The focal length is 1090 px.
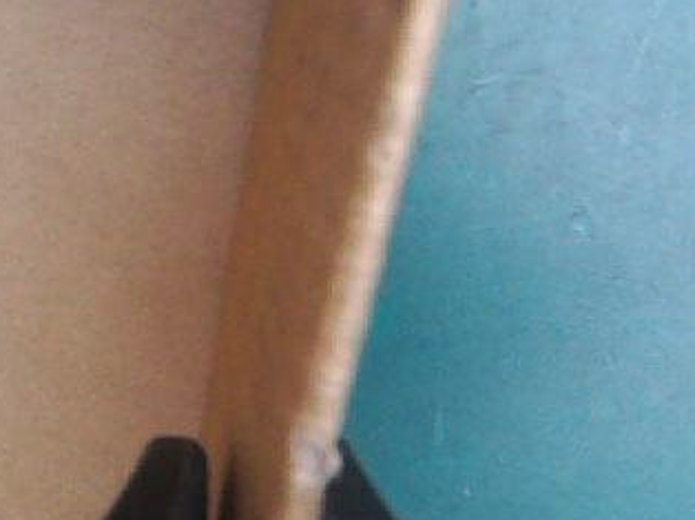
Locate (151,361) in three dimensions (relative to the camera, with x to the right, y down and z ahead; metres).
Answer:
(-0.033, 0.017, 0.180)

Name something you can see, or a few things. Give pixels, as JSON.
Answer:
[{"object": "wall", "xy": [372, 80]}]

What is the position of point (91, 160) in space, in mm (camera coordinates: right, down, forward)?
(-41, -16, 173)

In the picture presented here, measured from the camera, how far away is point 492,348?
19.0 centimetres

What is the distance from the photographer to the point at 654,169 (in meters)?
0.18

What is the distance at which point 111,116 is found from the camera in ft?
0.56

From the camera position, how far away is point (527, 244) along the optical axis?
0.19 m

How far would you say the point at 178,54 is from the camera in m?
0.17

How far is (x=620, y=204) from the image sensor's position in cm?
18.6

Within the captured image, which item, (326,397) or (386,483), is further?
(386,483)

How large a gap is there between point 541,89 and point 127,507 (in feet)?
0.36

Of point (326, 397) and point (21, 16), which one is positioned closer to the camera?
point (326, 397)

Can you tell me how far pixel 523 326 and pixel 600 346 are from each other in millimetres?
13

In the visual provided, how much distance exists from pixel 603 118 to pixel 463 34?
26 mm

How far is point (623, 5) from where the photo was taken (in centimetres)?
18.0

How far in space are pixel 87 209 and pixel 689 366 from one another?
10.3 centimetres

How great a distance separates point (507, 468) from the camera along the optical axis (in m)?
0.19

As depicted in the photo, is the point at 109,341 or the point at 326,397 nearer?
the point at 326,397
